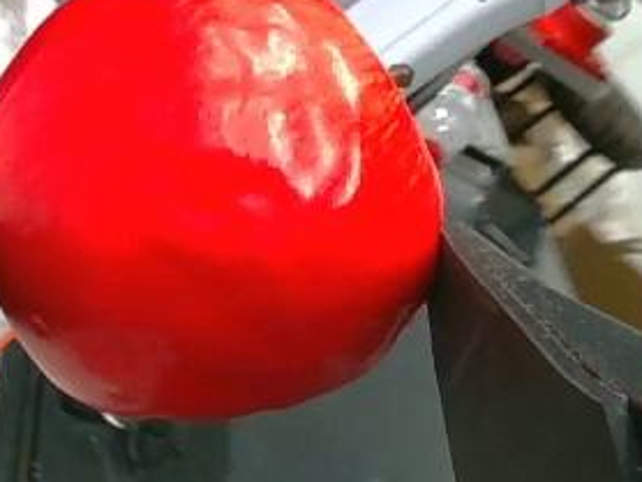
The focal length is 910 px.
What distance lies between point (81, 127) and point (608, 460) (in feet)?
0.25

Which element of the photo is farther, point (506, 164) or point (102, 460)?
point (506, 164)

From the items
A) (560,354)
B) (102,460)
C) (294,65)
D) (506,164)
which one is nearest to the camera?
(560,354)

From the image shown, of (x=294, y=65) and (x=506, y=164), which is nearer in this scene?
(x=294, y=65)

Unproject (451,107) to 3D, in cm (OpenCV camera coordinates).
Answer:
(13.4, -14.0, 94.5)

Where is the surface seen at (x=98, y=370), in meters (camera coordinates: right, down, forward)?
(-0.032, 0.018, 0.128)

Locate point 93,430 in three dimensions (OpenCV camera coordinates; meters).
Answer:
(-0.129, 0.105, 0.514)

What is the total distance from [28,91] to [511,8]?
379 millimetres

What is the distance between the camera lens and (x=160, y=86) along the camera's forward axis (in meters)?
0.12

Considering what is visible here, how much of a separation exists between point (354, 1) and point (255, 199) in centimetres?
73.3

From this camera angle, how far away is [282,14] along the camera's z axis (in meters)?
0.13

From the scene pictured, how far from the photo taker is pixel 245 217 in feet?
0.38

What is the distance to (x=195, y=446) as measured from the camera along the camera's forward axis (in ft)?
1.81

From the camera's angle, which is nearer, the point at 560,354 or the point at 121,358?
the point at 560,354

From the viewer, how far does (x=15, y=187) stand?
0.12m

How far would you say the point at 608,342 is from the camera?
0.317ft

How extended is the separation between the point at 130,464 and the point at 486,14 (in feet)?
1.03

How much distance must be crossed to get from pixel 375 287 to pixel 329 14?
0.04m

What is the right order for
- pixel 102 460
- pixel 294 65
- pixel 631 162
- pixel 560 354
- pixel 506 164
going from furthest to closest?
pixel 631 162 → pixel 506 164 → pixel 102 460 → pixel 294 65 → pixel 560 354

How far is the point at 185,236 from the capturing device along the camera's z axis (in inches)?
4.59

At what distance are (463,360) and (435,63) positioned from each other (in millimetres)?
369

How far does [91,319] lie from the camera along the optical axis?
12.3 centimetres

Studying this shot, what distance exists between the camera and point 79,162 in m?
0.12
